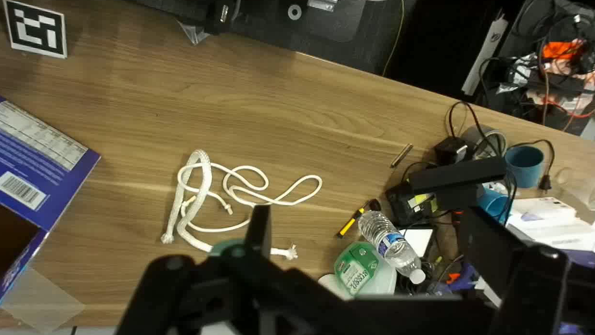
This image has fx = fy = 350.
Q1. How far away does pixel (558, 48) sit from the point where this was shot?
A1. It's roughly 103.6 centimetres from the lens.

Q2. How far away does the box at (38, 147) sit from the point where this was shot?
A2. It's roughly 47.0 centimetres from the lens.

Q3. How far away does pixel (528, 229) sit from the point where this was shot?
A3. It's roughly 79.7 centimetres from the lens.

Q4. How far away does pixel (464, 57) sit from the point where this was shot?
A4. It's roughly 111.4 centimetres from the lens.

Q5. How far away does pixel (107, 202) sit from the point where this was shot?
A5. It's roughly 61.8 centimetres from the lens.

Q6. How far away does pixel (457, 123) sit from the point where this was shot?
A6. It's roughly 74.9 centimetres from the lens.

